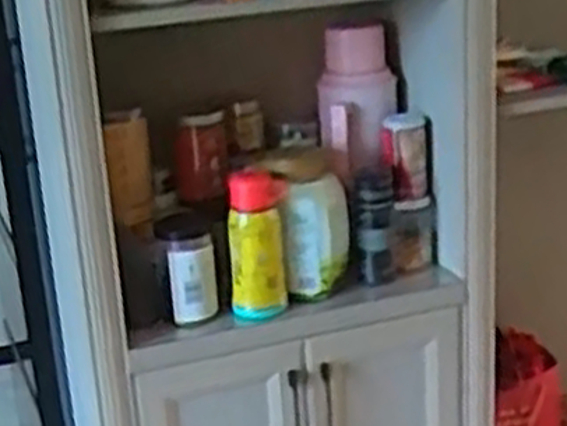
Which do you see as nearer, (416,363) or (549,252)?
(416,363)

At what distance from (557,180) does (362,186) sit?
36.0 centimetres

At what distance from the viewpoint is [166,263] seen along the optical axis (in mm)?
1545

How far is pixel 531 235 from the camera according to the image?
1.832 metres

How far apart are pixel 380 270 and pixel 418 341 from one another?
12.3 cm

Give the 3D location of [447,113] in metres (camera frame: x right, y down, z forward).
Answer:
(0.255, -0.154, 1.687)

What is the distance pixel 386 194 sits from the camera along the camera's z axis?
1674mm

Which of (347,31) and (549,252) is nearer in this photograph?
(347,31)

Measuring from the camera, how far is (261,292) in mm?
1562

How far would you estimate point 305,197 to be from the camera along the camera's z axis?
1.573m

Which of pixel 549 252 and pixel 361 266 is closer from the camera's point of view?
pixel 361 266

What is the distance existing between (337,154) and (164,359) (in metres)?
0.420

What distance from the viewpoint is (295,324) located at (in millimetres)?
1597

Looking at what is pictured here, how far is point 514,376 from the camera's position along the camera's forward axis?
1.847m

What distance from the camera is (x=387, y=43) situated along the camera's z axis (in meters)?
1.662

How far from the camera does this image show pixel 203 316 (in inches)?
62.40

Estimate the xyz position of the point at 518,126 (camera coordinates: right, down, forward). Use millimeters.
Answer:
(364, -134, 1686)

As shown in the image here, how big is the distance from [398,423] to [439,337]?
0.154 meters

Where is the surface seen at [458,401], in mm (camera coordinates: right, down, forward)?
(281, 303, 1732)

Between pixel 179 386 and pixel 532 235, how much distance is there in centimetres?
67.0

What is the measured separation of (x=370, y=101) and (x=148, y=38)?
0.388m
